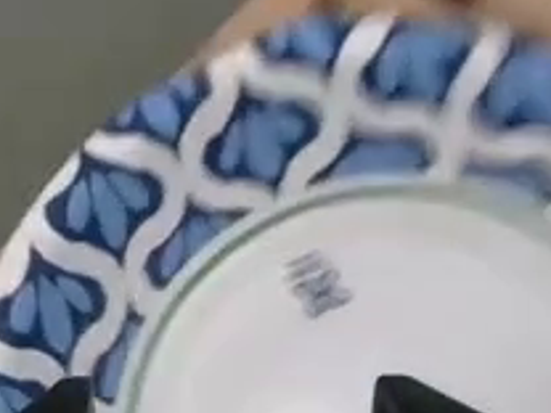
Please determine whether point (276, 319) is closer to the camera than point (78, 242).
Nope.
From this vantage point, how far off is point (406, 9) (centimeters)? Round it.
28 centimetres.
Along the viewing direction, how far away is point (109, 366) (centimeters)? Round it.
20 centimetres.
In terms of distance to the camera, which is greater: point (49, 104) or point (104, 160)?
Point (49, 104).
